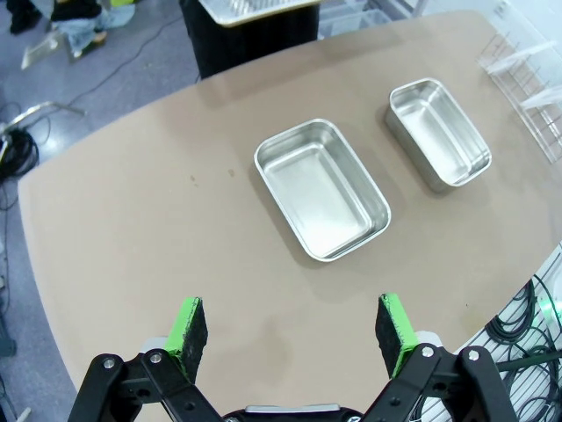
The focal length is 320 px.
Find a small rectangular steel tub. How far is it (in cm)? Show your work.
Position in the image: (327, 195)
Edge pixels: (288, 130), (358, 246)
Apparent size = sqrt((358 - 288)^2 + (246 - 130)^2) = 135 px
Actual size ≈ 19.0 cm
Depth = focal length * actual size / apparent size = 320 * 19.0 / 135 = 45.0 cm
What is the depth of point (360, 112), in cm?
50.5
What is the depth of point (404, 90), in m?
0.479
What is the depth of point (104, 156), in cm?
46.2
